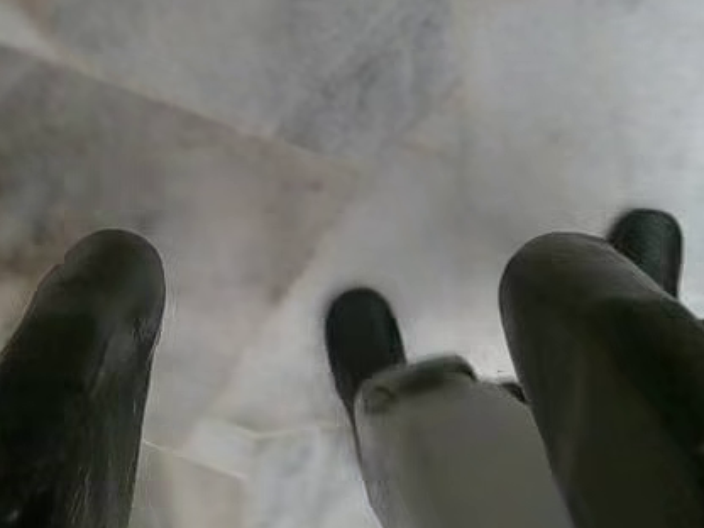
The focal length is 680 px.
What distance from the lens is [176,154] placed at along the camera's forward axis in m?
0.610

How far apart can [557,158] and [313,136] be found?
227mm

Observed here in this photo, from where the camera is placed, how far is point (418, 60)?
0.621m

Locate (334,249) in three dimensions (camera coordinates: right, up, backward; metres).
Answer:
(-0.017, 0.013, -0.635)

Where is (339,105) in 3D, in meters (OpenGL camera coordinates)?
(-0.011, 0.145, -0.619)

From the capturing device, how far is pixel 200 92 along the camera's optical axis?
0.605m

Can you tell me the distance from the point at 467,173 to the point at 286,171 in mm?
168

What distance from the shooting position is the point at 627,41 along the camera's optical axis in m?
0.638

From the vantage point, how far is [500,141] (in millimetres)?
638

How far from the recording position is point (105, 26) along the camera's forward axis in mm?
590

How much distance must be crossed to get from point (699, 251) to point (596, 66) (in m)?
0.200

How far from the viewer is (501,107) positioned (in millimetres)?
634

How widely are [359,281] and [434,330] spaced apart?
3.36 inches

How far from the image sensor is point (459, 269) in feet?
2.129

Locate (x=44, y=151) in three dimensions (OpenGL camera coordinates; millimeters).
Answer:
(-285, 104, -600)

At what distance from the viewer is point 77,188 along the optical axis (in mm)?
606

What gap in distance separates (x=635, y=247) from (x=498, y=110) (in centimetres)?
17.8

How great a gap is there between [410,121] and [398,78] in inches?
1.58
